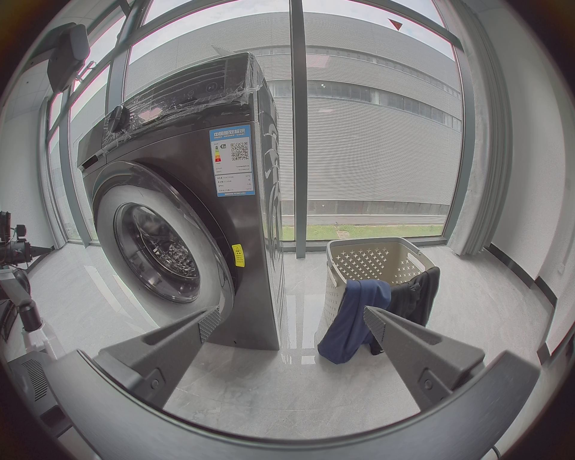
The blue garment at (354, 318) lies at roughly 0.377 metres from the camera.
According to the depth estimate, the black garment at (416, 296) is 0.370 metres from the camera.
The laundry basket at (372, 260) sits 0.642 metres from the camera.
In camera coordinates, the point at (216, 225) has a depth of 0.267 metres.
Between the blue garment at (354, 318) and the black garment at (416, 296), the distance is 0.212 metres.
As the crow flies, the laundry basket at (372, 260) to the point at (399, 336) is 0.664 metres.
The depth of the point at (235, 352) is 0.502 metres.
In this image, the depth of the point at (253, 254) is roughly 0.300 metres.
